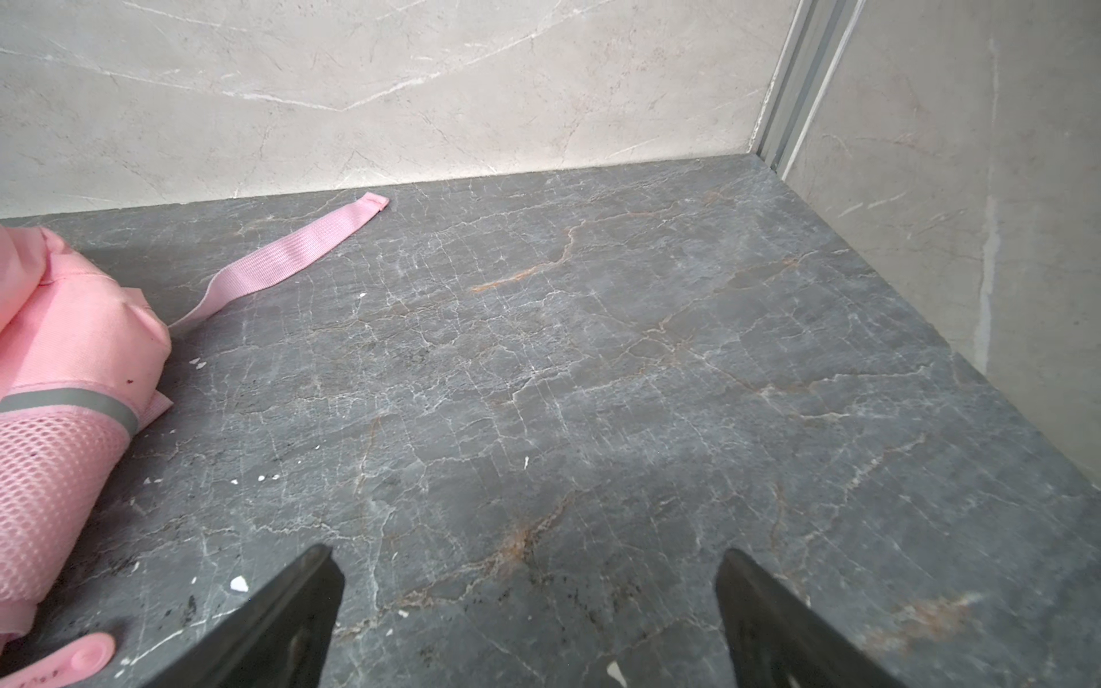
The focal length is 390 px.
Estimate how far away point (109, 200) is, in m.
0.41
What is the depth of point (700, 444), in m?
0.20
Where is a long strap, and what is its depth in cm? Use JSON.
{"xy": [258, 270], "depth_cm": 29.2}
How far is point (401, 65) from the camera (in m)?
0.36
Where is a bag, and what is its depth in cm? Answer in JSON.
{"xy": [86, 345], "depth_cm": 19.4}
